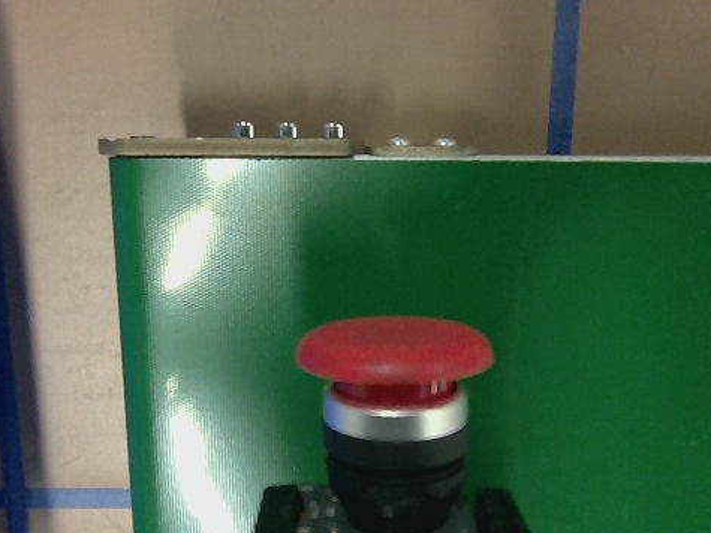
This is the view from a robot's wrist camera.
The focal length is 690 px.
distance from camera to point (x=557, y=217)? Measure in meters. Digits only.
0.225
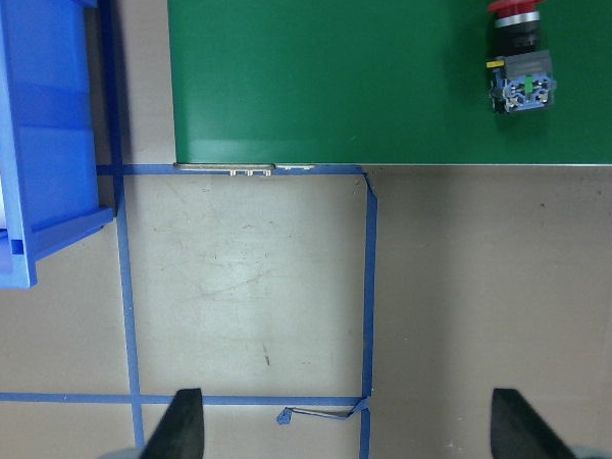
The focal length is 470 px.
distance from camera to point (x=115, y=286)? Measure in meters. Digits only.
0.472
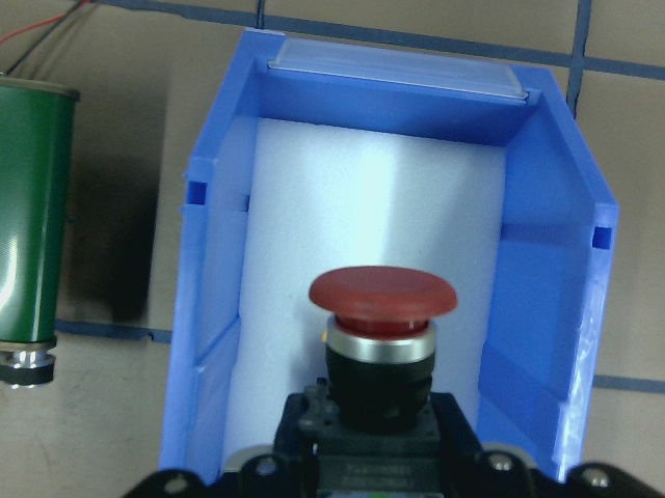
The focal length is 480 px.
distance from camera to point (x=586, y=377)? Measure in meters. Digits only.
0.236
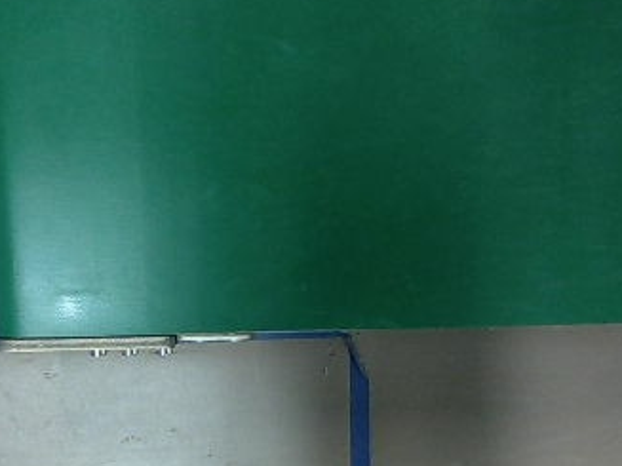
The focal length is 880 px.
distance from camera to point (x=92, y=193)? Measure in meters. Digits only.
0.368
